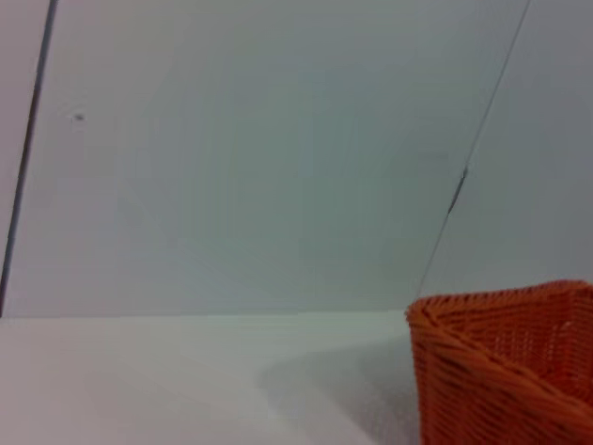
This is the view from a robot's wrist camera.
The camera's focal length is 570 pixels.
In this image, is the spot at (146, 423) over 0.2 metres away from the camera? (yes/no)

yes

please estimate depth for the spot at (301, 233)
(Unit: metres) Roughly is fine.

0.52

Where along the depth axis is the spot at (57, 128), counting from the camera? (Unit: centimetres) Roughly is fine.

37

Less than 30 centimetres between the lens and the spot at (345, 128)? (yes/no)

no

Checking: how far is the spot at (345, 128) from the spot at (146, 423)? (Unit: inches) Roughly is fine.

11

